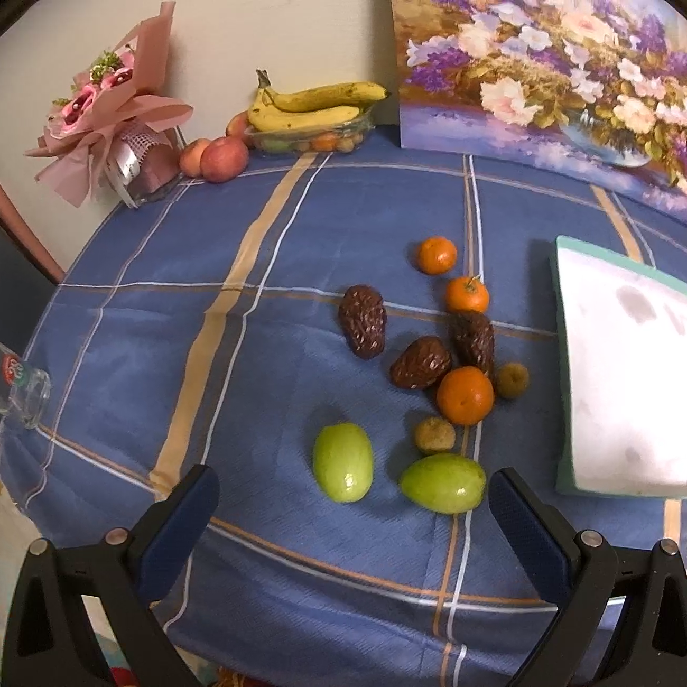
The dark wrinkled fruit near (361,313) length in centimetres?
Looks like 5.5 centimeters.
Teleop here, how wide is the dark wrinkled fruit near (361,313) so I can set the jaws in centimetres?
Close to 3.4 centimeters.
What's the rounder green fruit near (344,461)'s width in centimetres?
Something like 3.6 centimeters.
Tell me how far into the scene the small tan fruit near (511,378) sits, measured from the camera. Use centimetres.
It's 20.3 centimeters away.
